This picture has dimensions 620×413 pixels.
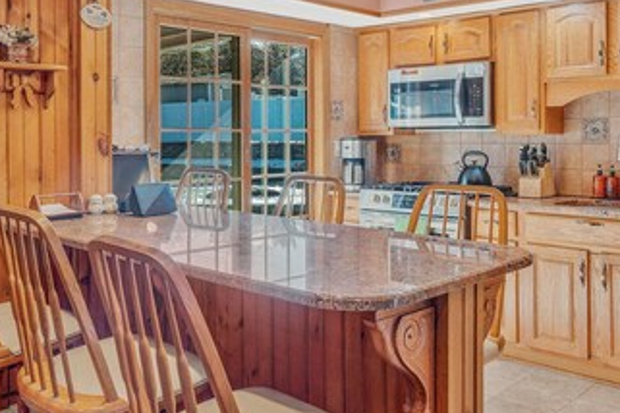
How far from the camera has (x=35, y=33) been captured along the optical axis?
104 inches

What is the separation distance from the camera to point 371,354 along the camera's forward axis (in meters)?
1.87

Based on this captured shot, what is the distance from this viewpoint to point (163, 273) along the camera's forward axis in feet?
3.99

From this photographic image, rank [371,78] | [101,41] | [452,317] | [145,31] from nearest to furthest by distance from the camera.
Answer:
[452,317] → [101,41] → [145,31] → [371,78]

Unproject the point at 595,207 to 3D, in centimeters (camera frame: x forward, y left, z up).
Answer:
(387, -159, 1)

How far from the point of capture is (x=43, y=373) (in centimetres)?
173

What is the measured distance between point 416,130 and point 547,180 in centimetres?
96

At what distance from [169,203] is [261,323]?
841mm

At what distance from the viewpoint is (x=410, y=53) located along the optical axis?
4.72 m

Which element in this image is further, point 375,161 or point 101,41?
point 375,161

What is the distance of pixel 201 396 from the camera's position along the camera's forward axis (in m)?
1.96

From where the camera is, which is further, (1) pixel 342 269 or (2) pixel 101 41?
(2) pixel 101 41

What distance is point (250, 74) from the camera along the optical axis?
13.9 ft

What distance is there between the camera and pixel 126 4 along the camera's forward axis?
3417mm

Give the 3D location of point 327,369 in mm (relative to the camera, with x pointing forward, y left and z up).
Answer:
(1989, -45, -470)

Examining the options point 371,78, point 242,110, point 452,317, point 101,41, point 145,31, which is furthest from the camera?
point 371,78

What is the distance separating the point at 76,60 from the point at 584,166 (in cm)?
322

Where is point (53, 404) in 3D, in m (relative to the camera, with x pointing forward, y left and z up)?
(1.66, 0.65, -0.49)

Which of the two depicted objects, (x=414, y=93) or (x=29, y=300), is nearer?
(x=29, y=300)

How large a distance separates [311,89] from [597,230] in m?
2.09

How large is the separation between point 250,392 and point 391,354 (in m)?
0.41

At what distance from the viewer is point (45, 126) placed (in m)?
2.73

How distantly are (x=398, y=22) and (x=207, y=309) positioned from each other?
304 cm
